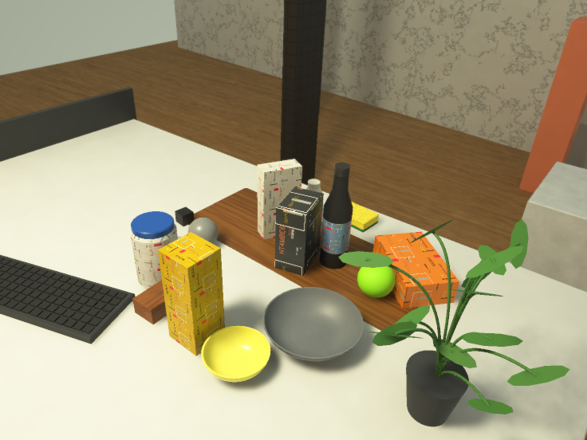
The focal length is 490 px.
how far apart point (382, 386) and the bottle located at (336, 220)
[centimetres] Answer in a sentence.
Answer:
It's about 33.3 centimetres.
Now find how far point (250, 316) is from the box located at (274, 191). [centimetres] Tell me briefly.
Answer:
Just about 29.2 centimetres.
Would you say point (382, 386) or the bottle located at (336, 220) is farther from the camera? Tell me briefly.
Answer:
The bottle located at (336, 220).
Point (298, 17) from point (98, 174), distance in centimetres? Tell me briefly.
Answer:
Roughly 137.2 centimetres in a straight line.
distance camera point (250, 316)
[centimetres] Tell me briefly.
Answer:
91.6 centimetres, roughly.
